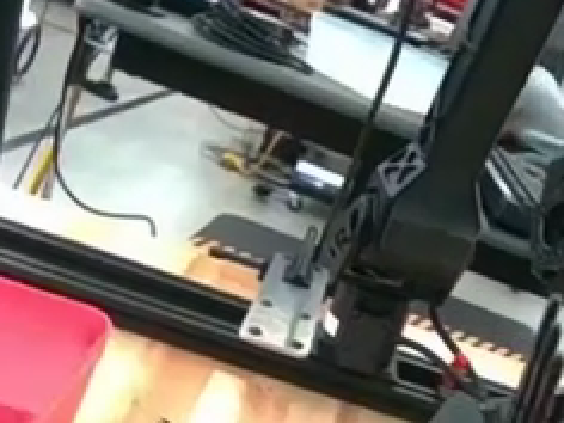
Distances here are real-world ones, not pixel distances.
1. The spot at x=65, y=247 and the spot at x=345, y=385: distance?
Somewhere around 0.226 m.
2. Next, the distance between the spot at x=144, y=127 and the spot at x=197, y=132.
My estimate is 0.275 m.
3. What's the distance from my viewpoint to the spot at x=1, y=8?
About 1.683 m from the camera.
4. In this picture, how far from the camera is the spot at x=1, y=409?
Depth: 0.422 m.
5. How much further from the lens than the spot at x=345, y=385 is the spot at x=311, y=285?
The spot at x=311, y=285 is 0.111 m farther back.
